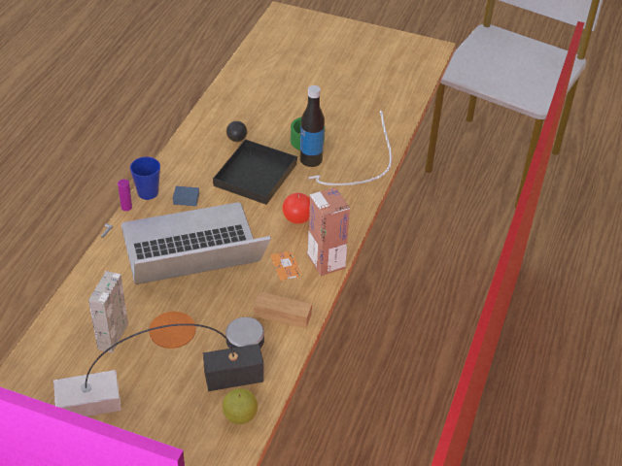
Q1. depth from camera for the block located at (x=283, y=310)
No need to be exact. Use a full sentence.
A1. From where the picture was taken, the block located at (x=283, y=310) is about 2.2 m away.

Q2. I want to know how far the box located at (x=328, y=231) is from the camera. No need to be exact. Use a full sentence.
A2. The box located at (x=328, y=231) appears at a camera distance of 2.3 m.

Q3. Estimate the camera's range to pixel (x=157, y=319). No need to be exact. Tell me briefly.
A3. Pixel (x=157, y=319) is at a depth of 2.3 m.

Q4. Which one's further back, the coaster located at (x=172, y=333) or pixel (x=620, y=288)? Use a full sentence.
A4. Between the coaster located at (x=172, y=333) and pixel (x=620, y=288), the more distant from the lens is pixel (x=620, y=288).

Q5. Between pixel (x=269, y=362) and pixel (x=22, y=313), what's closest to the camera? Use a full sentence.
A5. When pixel (x=269, y=362) and pixel (x=22, y=313) are compared by distance to the camera, the closer is pixel (x=269, y=362).

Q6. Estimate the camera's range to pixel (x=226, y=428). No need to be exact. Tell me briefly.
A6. Pixel (x=226, y=428) appears at a camera distance of 2.1 m.

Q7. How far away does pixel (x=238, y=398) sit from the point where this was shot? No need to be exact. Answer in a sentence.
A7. The distance between the camera and pixel (x=238, y=398) comes out to 2.0 m.

